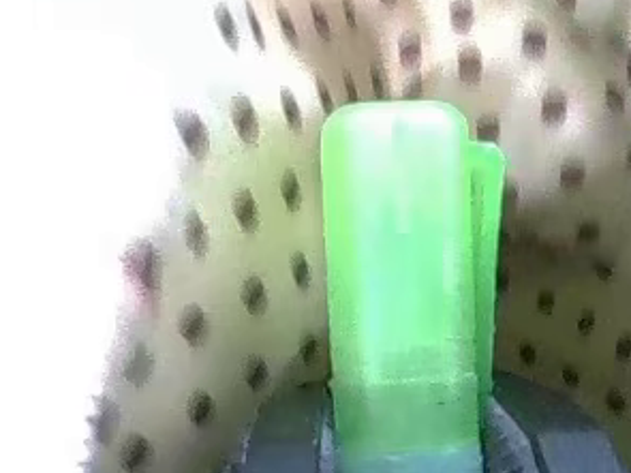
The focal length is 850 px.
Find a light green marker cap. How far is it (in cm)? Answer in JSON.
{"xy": [396, 159], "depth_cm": 8.4}
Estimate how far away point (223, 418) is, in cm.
8.1
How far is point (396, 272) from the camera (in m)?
0.083
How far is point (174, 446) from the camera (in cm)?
7.5
